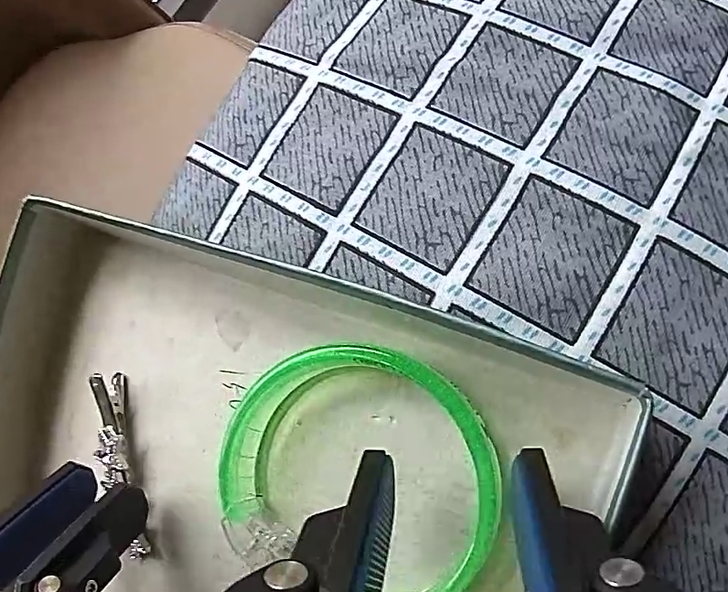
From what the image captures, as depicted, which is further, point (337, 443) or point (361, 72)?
point (361, 72)

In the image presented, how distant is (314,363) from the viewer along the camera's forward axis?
0.506 feet

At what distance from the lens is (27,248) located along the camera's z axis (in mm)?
188

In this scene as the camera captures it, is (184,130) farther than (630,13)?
Yes

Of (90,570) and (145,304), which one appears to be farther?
(145,304)

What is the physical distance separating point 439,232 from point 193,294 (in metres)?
0.083

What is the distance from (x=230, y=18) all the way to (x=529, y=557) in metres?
1.012

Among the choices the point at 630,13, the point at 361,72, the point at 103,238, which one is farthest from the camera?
the point at 103,238

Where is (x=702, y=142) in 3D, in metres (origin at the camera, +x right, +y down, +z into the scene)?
(0.095, -0.046, 0.135)

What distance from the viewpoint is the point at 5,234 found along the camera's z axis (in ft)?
1.476

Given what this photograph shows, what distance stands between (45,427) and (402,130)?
0.182 meters

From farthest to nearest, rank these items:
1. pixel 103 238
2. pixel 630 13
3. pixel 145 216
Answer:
pixel 145 216
pixel 103 238
pixel 630 13

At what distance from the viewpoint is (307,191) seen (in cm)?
17.8

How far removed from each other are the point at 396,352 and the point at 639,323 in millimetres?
65

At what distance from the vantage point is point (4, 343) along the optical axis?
0.615ft

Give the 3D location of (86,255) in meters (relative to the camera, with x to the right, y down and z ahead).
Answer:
(-0.111, -0.017, 0.205)

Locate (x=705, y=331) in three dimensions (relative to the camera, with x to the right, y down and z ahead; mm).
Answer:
(89, 9, 128)

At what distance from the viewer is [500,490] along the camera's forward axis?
13.4 centimetres

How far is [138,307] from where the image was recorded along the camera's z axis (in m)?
0.191

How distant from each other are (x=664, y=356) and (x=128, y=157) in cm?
38.8

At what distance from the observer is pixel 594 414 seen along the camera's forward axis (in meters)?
0.131

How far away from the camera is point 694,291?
0.130m
